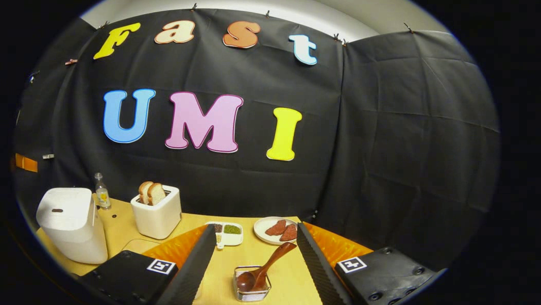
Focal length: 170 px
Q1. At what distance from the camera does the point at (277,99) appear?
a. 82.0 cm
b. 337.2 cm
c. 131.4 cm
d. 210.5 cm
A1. a.

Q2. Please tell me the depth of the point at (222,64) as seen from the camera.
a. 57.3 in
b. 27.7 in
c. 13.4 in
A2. b.

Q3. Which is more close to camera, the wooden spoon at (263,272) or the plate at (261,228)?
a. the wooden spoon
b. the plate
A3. a.

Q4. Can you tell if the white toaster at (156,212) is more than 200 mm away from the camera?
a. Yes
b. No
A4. a.

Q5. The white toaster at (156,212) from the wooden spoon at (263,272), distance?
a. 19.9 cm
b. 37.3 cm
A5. b.

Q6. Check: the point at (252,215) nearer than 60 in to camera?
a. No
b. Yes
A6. b.

